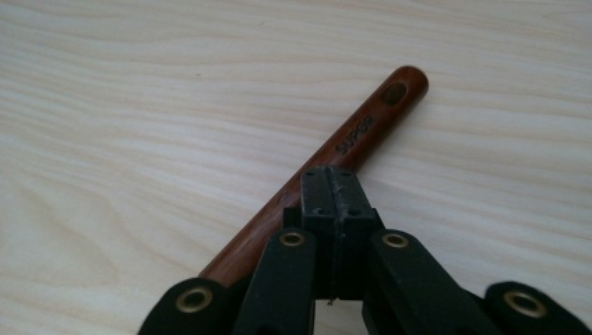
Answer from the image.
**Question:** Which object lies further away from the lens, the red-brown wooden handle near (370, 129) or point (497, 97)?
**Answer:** point (497, 97)

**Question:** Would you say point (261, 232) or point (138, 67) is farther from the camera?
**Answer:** point (138, 67)

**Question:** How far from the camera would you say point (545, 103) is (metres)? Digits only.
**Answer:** 0.139

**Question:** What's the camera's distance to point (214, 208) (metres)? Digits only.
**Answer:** 0.130

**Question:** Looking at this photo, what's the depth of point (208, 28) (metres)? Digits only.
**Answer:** 0.181

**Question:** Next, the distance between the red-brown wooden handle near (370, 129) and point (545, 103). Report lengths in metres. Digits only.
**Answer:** 0.089

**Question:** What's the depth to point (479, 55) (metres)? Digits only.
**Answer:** 0.155

